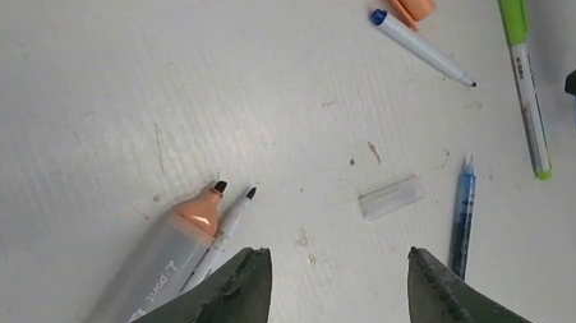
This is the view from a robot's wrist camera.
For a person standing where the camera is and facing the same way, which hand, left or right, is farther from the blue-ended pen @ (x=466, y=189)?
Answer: left
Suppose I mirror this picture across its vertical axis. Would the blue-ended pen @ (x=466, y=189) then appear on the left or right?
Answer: left
